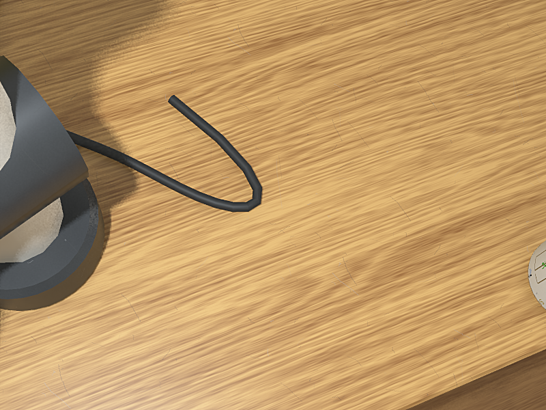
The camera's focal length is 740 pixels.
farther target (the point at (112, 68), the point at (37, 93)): The point at (112, 68).
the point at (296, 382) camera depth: 40.8cm.
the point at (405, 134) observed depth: 46.9cm.
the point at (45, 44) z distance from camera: 47.0cm.
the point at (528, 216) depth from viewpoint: 45.7cm.
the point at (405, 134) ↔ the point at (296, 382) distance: 17.1cm.
